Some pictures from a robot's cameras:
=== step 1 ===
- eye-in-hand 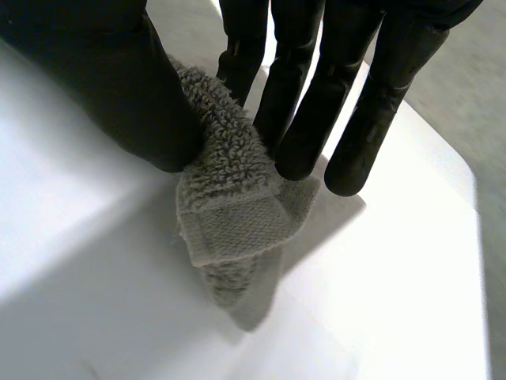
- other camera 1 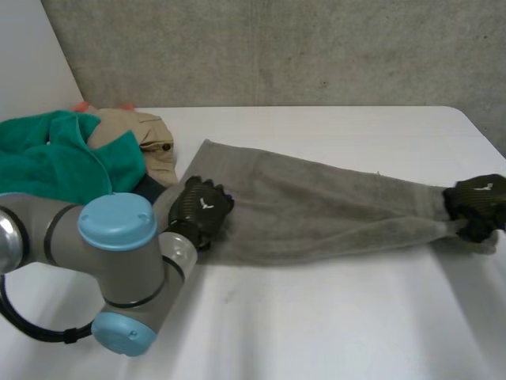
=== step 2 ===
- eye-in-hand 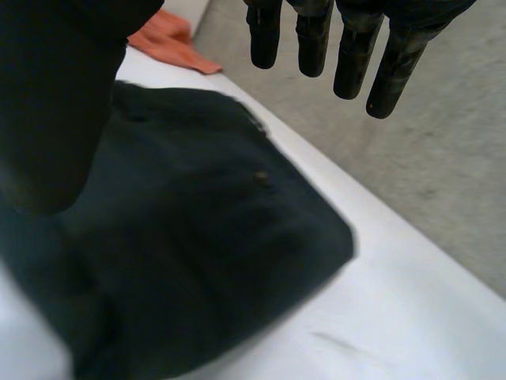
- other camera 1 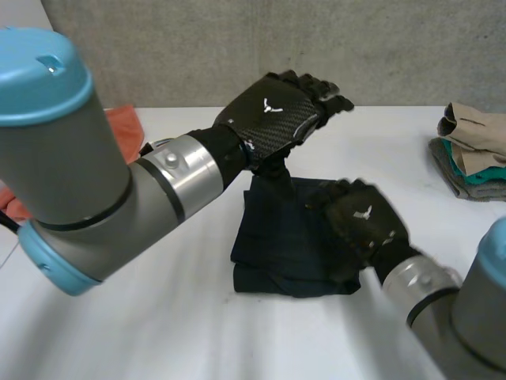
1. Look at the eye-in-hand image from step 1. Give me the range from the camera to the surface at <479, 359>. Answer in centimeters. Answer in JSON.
{"answer_cm": 27.2}
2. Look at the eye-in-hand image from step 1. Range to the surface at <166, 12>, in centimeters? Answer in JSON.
{"answer_cm": 31.8}
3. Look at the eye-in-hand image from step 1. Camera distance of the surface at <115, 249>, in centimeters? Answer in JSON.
{"answer_cm": 16.6}
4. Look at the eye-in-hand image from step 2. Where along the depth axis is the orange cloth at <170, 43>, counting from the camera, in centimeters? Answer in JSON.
{"answer_cm": 71.7}
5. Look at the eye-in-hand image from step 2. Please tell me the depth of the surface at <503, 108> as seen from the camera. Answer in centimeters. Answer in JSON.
{"answer_cm": 56.4}
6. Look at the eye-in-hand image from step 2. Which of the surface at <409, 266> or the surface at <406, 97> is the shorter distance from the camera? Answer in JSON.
{"answer": "surface at <409, 266>"}
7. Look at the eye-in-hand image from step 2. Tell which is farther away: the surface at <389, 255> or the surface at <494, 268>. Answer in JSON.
{"answer": "surface at <494, 268>"}
